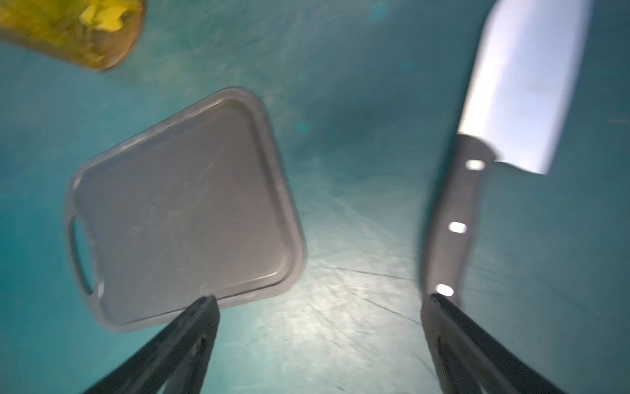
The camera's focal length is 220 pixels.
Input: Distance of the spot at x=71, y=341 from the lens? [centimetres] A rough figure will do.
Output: ~30 centimetres.
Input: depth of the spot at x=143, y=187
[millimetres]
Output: ~266 millimetres.
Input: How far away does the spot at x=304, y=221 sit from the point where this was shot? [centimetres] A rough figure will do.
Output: ~22 centimetres.
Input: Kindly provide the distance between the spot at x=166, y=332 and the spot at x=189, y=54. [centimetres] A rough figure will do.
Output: ~27 centimetres.
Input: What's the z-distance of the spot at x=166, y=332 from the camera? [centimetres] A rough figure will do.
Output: ~8 centimetres.
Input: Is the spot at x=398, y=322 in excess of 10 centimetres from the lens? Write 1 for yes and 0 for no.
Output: 1
